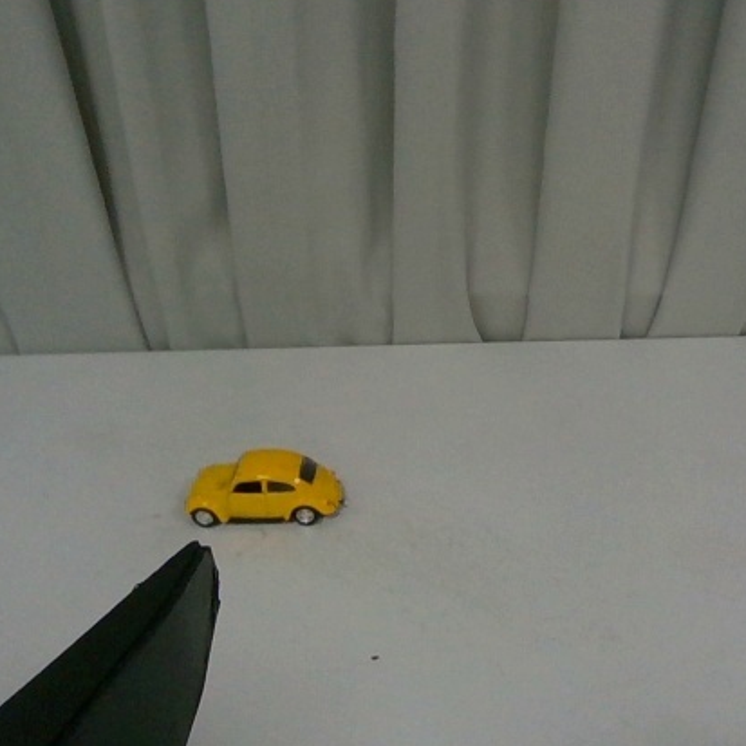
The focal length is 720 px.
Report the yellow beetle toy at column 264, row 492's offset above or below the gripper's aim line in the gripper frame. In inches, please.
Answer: Down 9in
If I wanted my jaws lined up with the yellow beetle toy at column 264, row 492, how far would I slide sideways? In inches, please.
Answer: Left 4in
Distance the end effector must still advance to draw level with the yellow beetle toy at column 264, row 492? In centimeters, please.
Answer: 29cm
